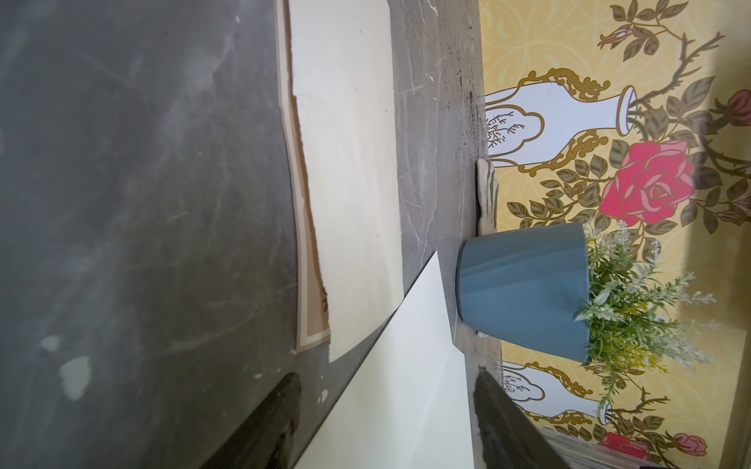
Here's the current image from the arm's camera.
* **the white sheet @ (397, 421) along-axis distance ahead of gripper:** 5.3 cm
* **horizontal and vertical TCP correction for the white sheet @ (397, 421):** Right by 0.9 cm; down by 11.0 cm
